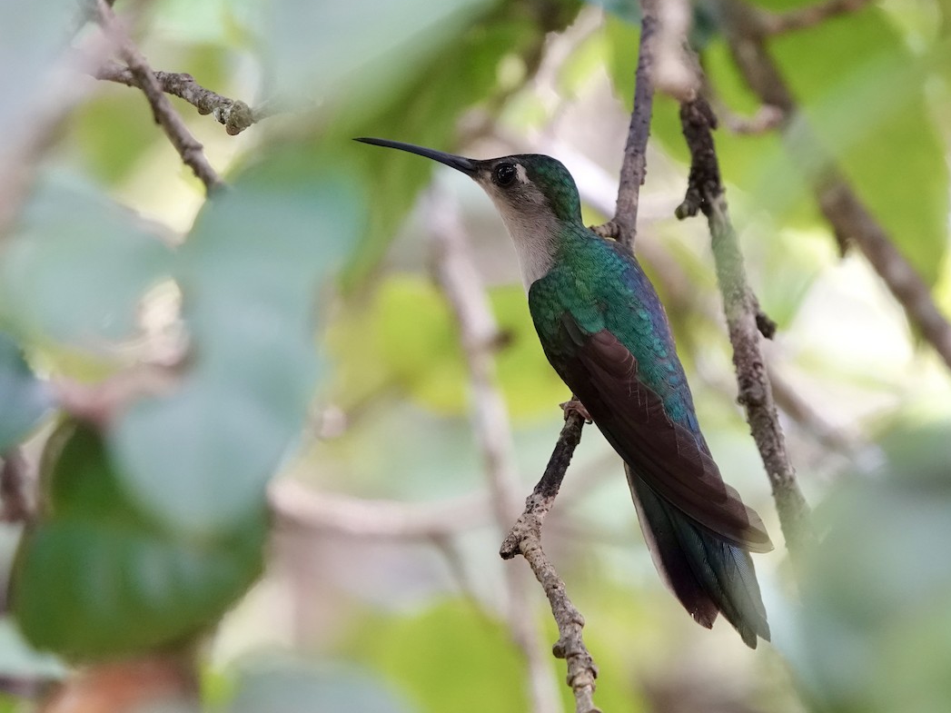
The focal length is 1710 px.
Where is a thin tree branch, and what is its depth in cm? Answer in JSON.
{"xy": [742, 322], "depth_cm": 29.4}
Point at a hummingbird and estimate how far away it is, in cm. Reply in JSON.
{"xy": [626, 381], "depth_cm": 31.3}
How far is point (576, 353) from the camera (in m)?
0.326
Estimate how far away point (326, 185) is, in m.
0.263
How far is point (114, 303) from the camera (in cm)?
23.9
